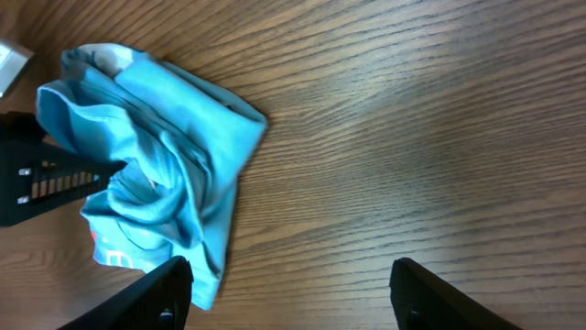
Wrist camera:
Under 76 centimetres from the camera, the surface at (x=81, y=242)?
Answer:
Yes.
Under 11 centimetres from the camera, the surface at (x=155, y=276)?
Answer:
Yes.
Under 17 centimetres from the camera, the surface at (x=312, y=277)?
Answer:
No.
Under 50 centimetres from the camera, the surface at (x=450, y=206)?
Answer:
Yes.
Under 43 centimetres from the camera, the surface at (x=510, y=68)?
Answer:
Yes.
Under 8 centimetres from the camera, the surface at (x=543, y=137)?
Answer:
No.
